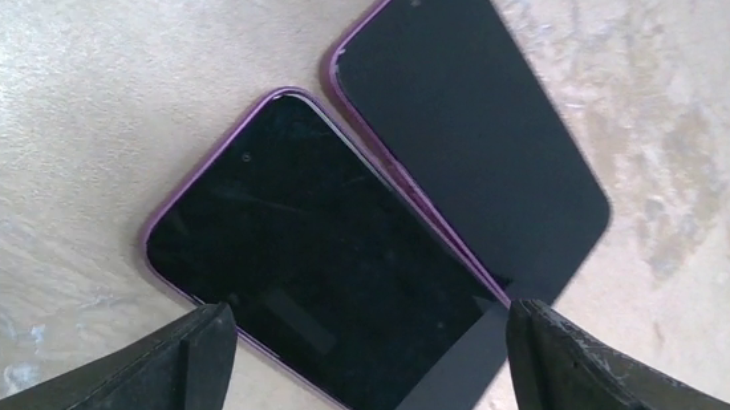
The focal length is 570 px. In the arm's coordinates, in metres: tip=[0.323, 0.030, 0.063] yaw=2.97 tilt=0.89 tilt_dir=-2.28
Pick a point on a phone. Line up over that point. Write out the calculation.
Phone: at (287, 235)
Going straight down, the gripper lands at: (303, 282)
Offset right in the image ≈ -0.006 m
Offset up in the image ≈ 0.016 m
Image right, in the arm's axes = (cos(yaw), sin(yaw)) = (cos(2.97), sin(2.97)) = (-0.985, 0.171)
Image up, in the arm's axes = (-sin(yaw), cos(yaw)) = (-0.171, -0.985)
Move = offset right * image right + offset up * image up = -0.006 * (-0.985, 0.171) + 0.016 * (-0.171, -0.985) = (0.003, -0.017) m
Goal = tip + move = (0.323, 0.030) + (0.003, -0.017) = (0.326, 0.013) m
Distance to move = sqrt(0.003^2 + (-0.017)^2) = 0.017 m
Lined up already (within 0.02 m)? 0.017 < 0.02, so yes
